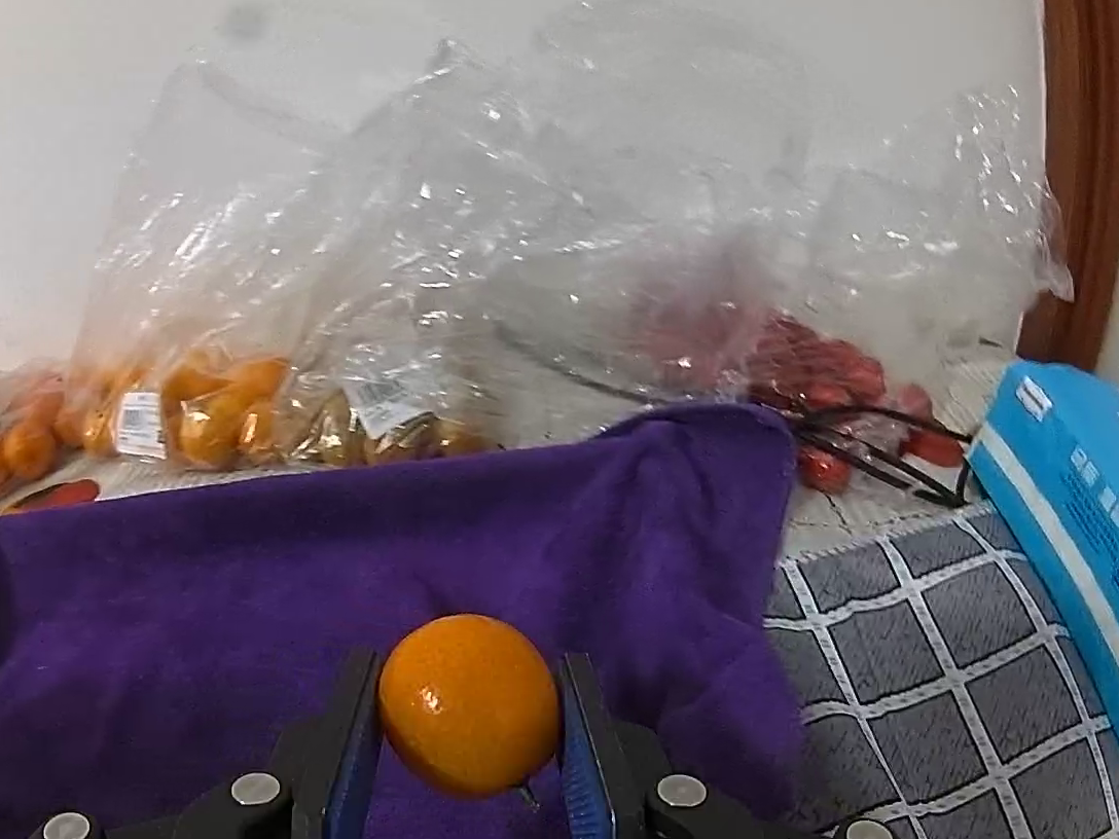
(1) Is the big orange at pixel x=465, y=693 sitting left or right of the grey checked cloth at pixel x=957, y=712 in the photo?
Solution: left
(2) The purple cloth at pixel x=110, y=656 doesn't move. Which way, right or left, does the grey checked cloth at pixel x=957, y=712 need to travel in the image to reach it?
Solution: left
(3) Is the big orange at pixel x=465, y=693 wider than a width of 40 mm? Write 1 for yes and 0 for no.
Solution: 0
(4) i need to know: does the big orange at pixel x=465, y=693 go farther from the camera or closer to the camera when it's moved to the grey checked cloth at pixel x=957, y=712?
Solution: farther
